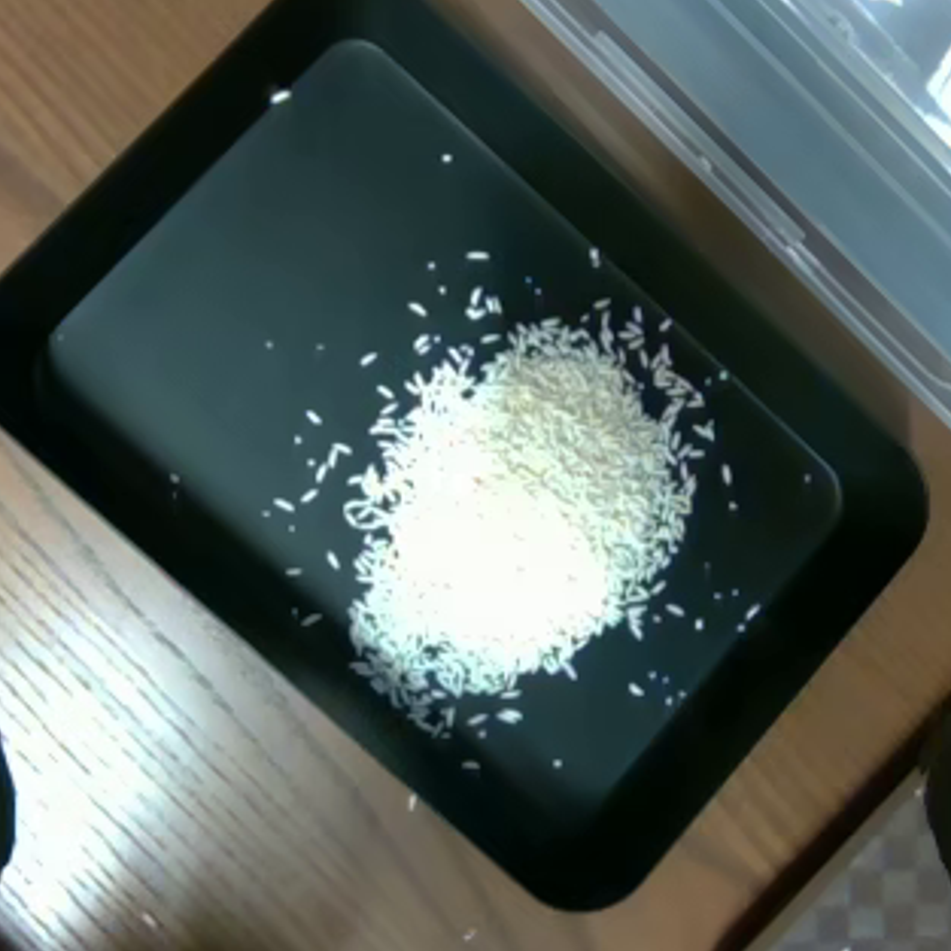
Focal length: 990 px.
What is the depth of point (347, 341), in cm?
34.5
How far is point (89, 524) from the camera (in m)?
0.335
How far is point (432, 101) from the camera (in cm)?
35.2
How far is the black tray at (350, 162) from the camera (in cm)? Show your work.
Real size ≈ 28.7 cm
Edge pixels: (137, 143), (768, 723)
Apparent size = sqrt((768 - 137)^2 + (723 - 143)^2) = 857 px
Depth = focal length * real size / apparent size = 990 * 28.7 / 857 = 33.2 cm
